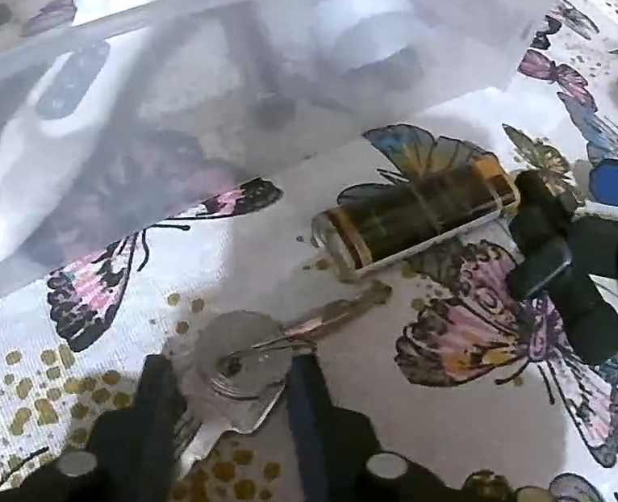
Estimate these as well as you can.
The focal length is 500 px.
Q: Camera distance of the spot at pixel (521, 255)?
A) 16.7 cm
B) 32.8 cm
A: A)
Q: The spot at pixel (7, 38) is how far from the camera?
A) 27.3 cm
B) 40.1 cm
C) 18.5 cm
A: C)
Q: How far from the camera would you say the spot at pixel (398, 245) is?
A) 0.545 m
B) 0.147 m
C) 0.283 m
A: B)
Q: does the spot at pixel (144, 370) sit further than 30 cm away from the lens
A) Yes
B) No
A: B)
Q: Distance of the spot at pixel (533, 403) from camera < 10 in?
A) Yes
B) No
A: A)
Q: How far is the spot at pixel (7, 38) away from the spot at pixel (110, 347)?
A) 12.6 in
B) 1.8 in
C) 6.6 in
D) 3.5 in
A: C)
